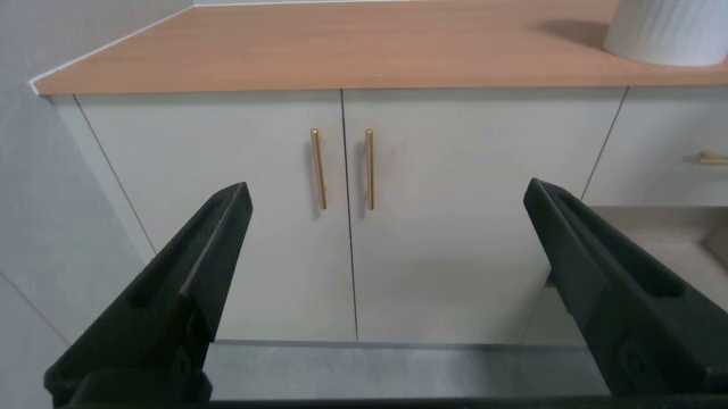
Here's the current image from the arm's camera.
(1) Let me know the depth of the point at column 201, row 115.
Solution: About 55.2 cm.
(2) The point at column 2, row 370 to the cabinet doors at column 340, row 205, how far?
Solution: About 52.5 cm.
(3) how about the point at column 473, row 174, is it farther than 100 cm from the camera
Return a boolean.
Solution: False
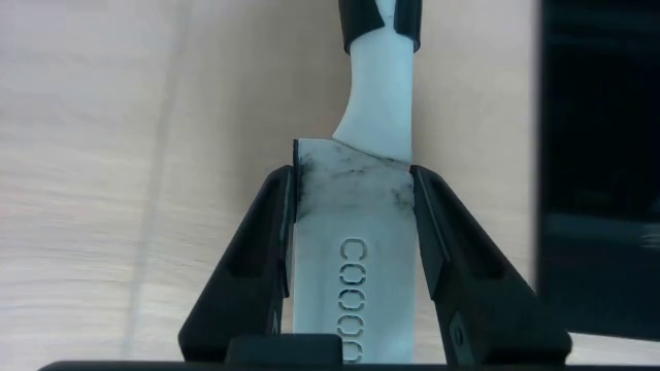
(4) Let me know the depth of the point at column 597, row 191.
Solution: About 18.5 cm.
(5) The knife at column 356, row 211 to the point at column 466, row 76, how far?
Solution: About 12.7 cm.
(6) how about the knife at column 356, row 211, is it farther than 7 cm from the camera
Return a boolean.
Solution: True
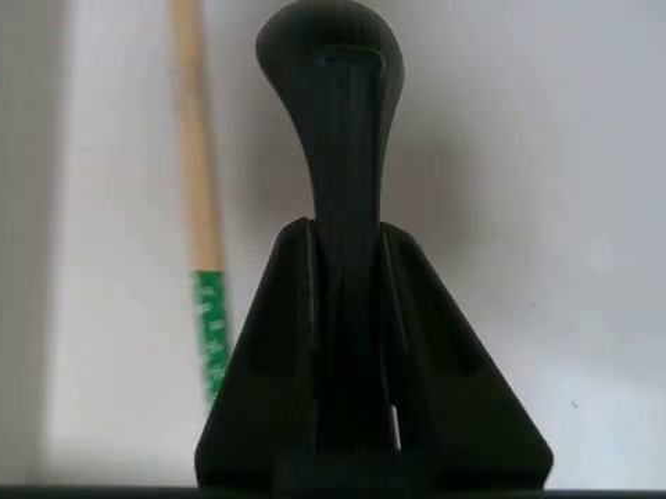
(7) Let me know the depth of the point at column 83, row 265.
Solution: About 23.2 cm.
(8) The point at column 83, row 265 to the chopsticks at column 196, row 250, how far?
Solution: About 6.3 cm.
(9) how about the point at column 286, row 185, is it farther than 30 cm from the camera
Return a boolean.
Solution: False
